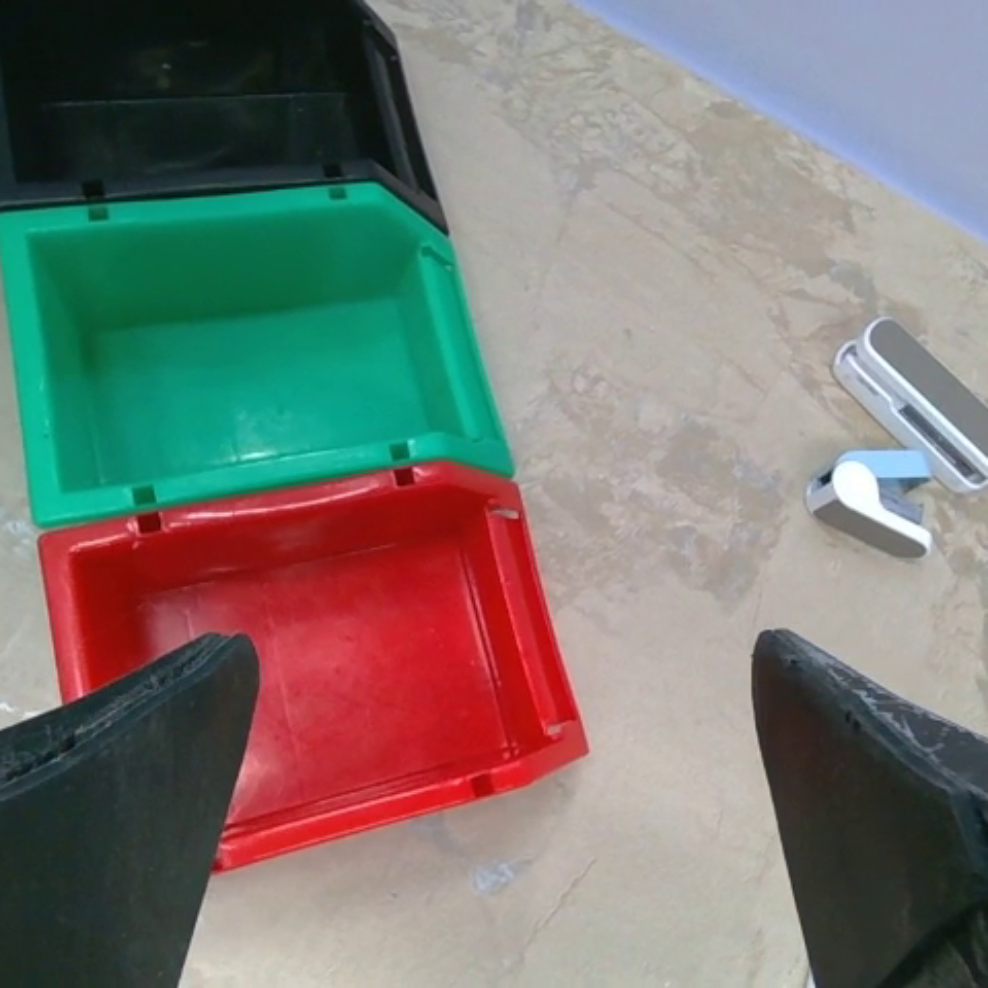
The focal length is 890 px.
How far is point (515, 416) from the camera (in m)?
0.431
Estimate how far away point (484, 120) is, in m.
0.480
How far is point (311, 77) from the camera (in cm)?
44.8
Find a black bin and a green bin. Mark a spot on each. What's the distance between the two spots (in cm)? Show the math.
Black bin: pixel (171, 97), depth ≈ 43.2 cm
Green bin: pixel (245, 348), depth ≈ 40.5 cm
Difference in the image plane ≈ 13.7 cm
Depth difference = 43.2 - 40.5 = 2.7 cm
Total distance = sqrt(difference in the image plane^2 + depth difference^2) = sqrt(13.7^2 + 2.7^2) = 14.0 cm
